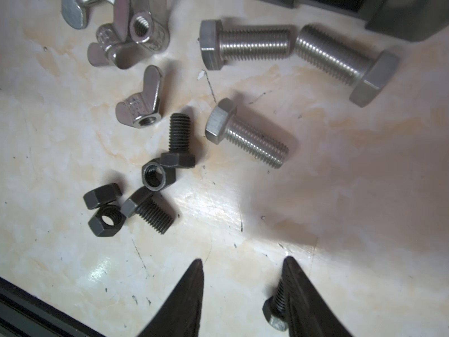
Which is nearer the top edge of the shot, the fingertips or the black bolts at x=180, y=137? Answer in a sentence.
The black bolts at x=180, y=137 is nearer the top of the shot than the fingertips.
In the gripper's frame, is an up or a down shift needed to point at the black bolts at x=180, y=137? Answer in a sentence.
In the tool frame, pointing straight at the black bolts at x=180, y=137 requires the gripper to move up.
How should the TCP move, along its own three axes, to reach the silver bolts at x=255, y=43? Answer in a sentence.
The silver bolts at x=255, y=43 are 5 mm right, 97 mm up and 61 mm forward.
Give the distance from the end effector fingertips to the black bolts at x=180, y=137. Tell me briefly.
85 mm, roughly.
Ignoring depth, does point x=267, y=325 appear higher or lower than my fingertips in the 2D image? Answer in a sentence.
Point x=267, y=325 is lower in the 2D image.
